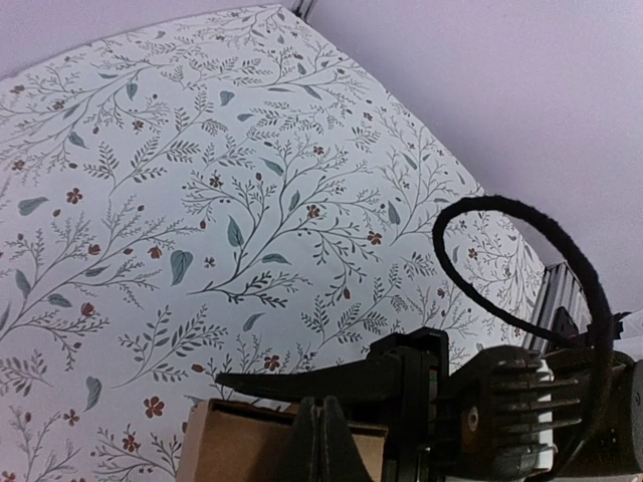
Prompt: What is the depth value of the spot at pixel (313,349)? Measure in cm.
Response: approximately 29.3 cm

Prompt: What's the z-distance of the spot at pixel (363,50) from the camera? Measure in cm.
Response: approximately 59.8 cm

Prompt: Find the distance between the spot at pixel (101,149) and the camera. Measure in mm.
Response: approximately 294 mm

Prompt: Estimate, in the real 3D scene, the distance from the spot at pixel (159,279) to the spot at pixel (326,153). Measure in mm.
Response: approximately 247 mm

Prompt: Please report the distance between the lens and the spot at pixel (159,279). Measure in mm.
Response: approximately 266 mm

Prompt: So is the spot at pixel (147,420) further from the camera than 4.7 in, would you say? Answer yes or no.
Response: yes

